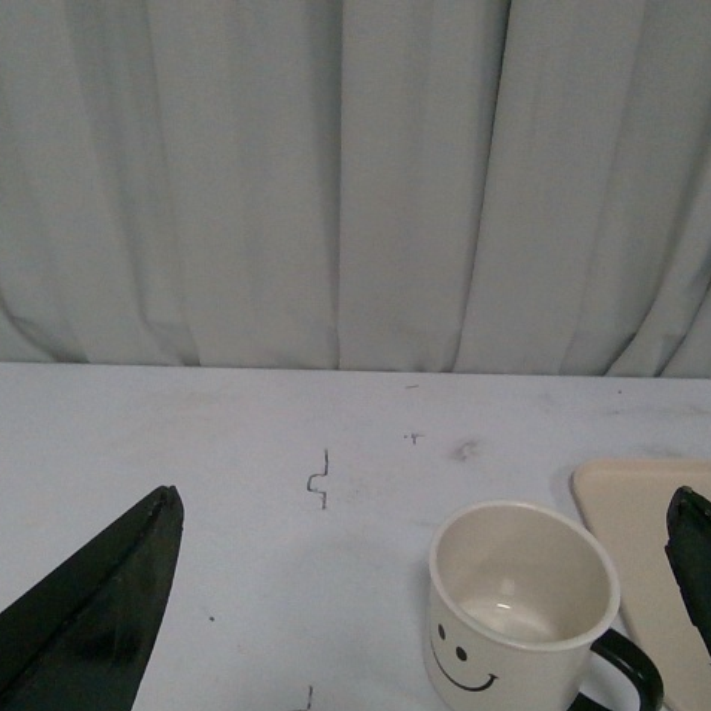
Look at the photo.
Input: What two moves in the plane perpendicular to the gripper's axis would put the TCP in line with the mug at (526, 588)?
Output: Right 98 mm; down 241 mm.
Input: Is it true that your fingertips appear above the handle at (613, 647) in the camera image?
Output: Yes.
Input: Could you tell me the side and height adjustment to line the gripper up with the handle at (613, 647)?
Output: Right 112 mm; down 186 mm.
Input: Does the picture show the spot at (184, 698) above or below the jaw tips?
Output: Below.
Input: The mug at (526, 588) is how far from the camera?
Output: Approximately 377 mm.
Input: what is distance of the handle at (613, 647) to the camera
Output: Approximately 280 mm.
